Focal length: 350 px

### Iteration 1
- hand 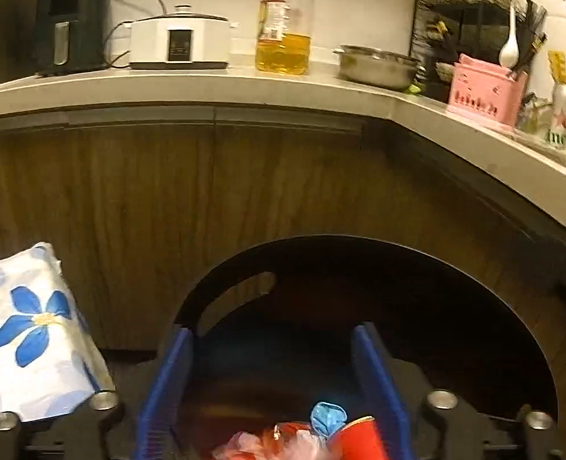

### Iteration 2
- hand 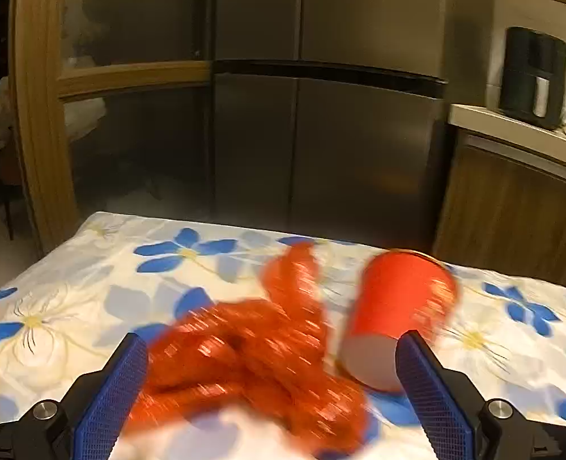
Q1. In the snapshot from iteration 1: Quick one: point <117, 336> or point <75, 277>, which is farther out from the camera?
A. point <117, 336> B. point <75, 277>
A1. A.

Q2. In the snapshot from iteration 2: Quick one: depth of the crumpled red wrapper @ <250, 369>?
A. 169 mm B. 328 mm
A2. A.

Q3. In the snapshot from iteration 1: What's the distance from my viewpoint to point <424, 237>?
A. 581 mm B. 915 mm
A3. A.

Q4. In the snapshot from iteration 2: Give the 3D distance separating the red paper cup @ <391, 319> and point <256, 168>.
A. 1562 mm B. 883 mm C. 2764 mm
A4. B.

